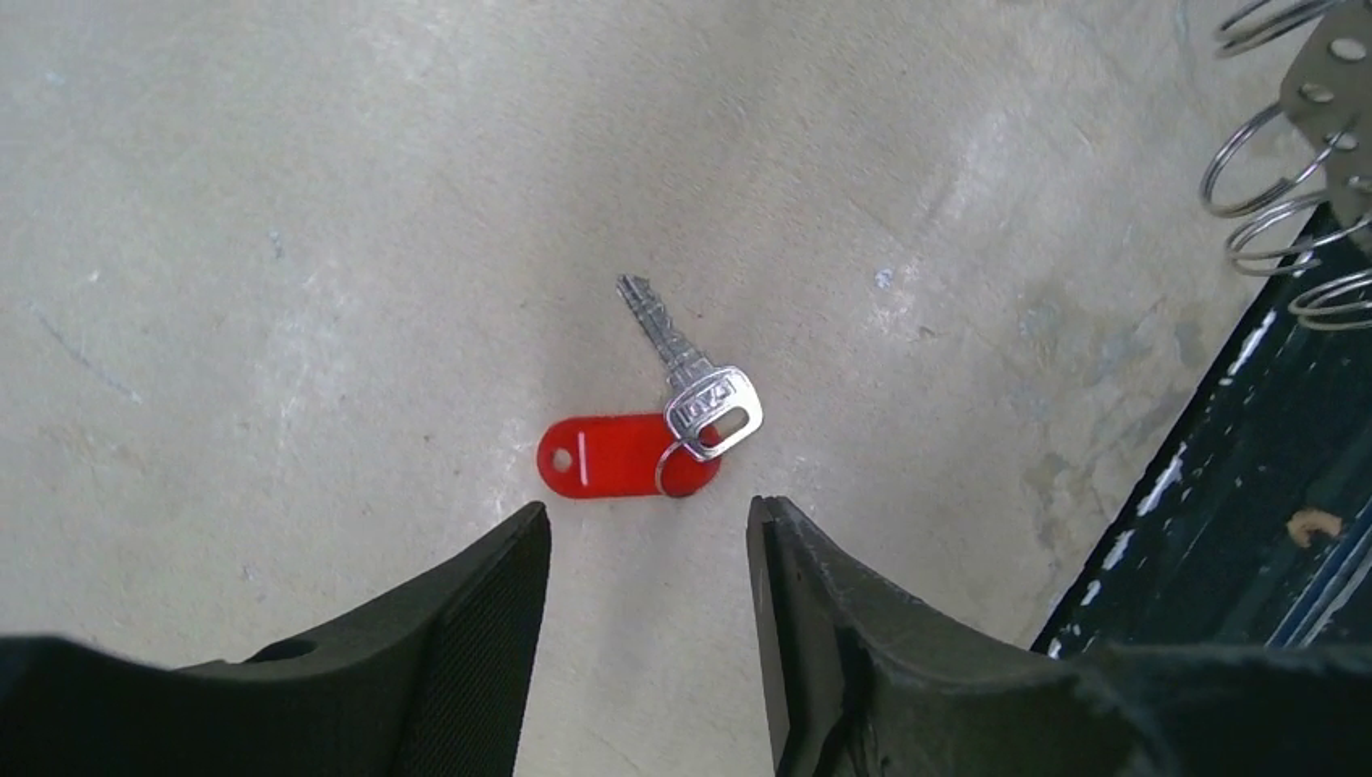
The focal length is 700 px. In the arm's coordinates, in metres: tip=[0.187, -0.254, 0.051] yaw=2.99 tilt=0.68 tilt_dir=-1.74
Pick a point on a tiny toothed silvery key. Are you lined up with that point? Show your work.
Tiny toothed silvery key: at (712, 389)
Where the gripper would land if it went straight down: (662, 463)
Gap right in the image ≈ 0.012 m
Gap up in the image ≈ 0.019 m
Image right, in the arm's axes = (cos(yaw), sin(yaw)) = (cos(2.99), sin(2.99)) = (-0.989, 0.151)
Image up, in the arm's axes = (-sin(yaw), cos(yaw)) = (-0.151, -0.989)
Move = gap right · image right + gap up · image up = 0.012 · (-0.989, 0.151) + 0.019 · (-0.151, -0.989) = (-0.015, -0.017) m
Target = tip + move = (0.187, -0.254) + (-0.015, -0.017) = (0.172, -0.271) m
Length of the move = √((-0.015)² + (-0.017)²) = 0.023 m
Lined up (within 0.02 m)? 0.023 ≥ 0.02, so no
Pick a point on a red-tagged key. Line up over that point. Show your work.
Red-tagged key: at (607, 454)
Where the gripper would land if it went straight down: (662, 463)
Gap right in the image ≈ -0.015 m
Gap up in the image ≈ 0.003 m
Image right, in the arm's axes = (cos(yaw), sin(yaw)) = (cos(2.99), sin(2.99)) = (-0.989, 0.151)
Image up, in the arm's axes = (-sin(yaw), cos(yaw)) = (-0.151, -0.989)
Move = gap right · image right + gap up · image up = -0.015 · (-0.989, 0.151) + 0.003 · (-0.151, -0.989) = (0.014, -0.005) m
Target = tip + move = (0.187, -0.254) + (0.014, -0.005) = (0.201, -0.259) m
Length of the move = √(0.014² + (-0.005)²) = 0.015 m
Lined up before moving (within 0.02 m)? 0.015 < 0.02, so yes
